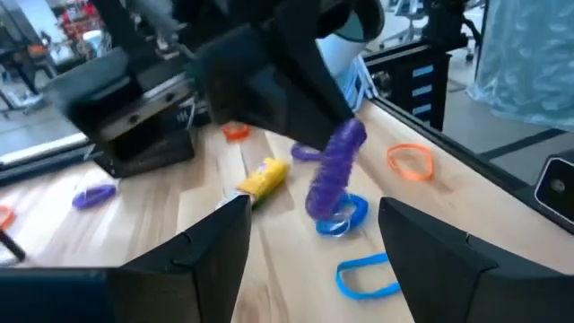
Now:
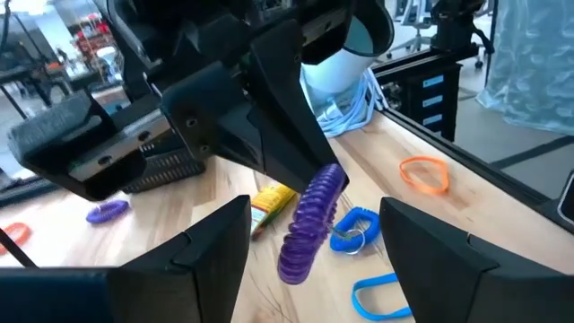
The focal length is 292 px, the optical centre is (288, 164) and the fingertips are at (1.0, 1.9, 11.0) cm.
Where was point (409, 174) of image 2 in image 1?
[396, 161]
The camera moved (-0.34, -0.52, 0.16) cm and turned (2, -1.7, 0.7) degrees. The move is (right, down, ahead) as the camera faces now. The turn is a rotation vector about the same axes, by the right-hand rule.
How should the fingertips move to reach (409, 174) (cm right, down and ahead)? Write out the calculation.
In image 1: (396, 161)
Lens distortion: small
Corrected for the turn = (396, 161) rotated by (-2, 1.7, -0.7) degrees = (406, 170)
Disparity in y = 170 - 174 = -4 px, too small to triangulate
Estimated depth: about 33.0 cm
Right of the camera = (x - centre x) * depth / focal length = (409 - 288) * 33.0 / 292 = 13.7 cm
Down from the camera = (y - centre y) * depth / focal length = (174 - 164) * 33.0 / 292 = 1.1 cm
Offset = (right, down, depth) - fingertips = (13.7, 1.1, 33.0) - (1.0, 1.9, 11.0) = (12.7, -0.8, 22.0) cm
Between the fingers? no
